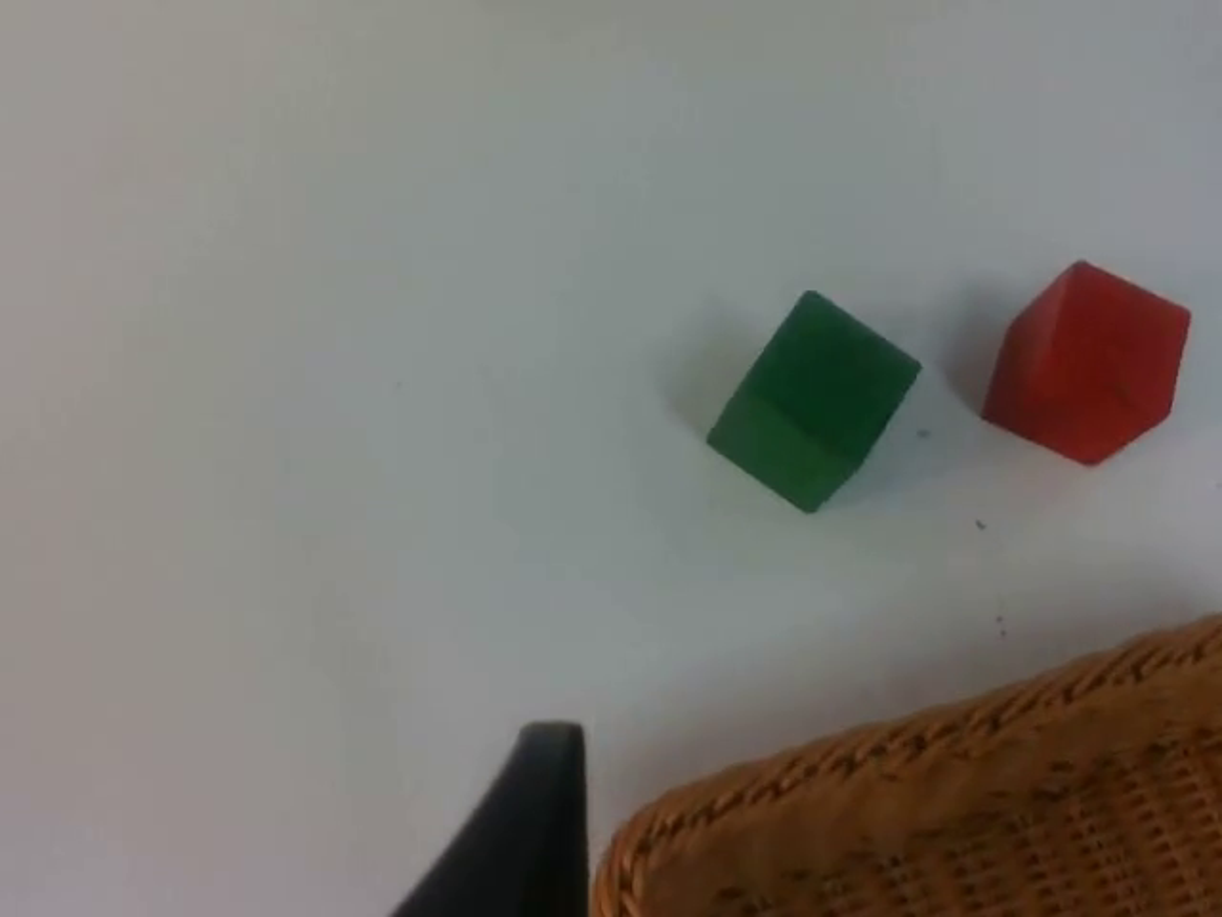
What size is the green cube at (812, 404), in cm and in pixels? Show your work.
Physical span ≈ 6.5 cm
Edges: (762, 480), (866, 327)
Apparent span = √((866 - 762)² + (480 - 327)²) = 185 px
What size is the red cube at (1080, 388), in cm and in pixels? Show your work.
Physical span ≈ 6.7 cm
Edges: (1052, 450), (1129, 283)
Apparent span = √((1129 - 1052)² + (450 - 283)²) = 184 px
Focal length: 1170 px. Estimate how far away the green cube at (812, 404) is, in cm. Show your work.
Depth = focal length · physical span / apparent span = 1170 · 6.5 / 185 = 41.1 cm
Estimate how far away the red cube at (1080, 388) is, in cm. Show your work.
Depth = focal length · physical span / apparent span = 1170 · 6.7 / 184 = 42.6 cm
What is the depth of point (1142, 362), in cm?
42.4
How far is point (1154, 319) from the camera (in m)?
0.432
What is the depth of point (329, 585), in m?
0.387
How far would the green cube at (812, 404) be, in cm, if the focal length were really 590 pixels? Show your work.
Depth = focal length · physical span / apparent span = 590 · 6.5 / 185 = 20.7 cm
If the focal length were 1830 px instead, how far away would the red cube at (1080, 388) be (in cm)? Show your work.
Depth = focal length · physical span / apparent span = 1830 · 6.7 / 184 = 66.6 cm
